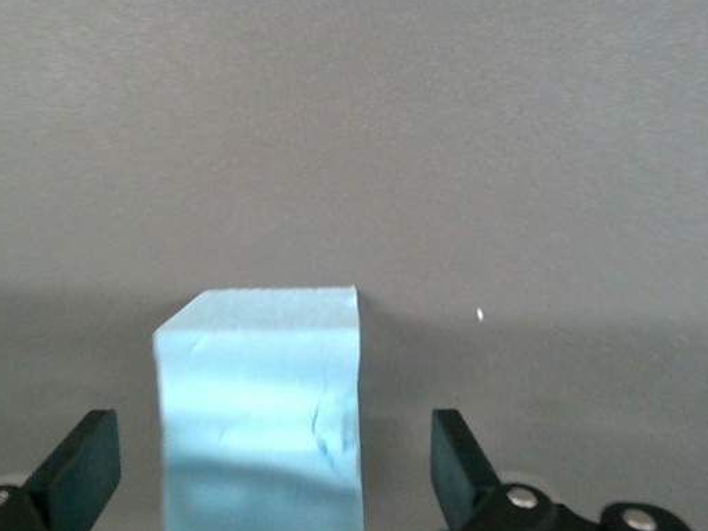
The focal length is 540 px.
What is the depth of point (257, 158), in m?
0.200
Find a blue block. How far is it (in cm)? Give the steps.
Pixel: (257, 362)
Edges: (162, 418), (357, 414)
Size in pixels = sqrt((357 - 162)**2 + (418 - 414)**2) = 195 px
True size ~ 5.3 cm
Distance = focal length * true size / size in pixels = 540 * 5.3 / 195 = 14.7 cm
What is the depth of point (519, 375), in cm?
20.3
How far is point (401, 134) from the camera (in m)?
0.197
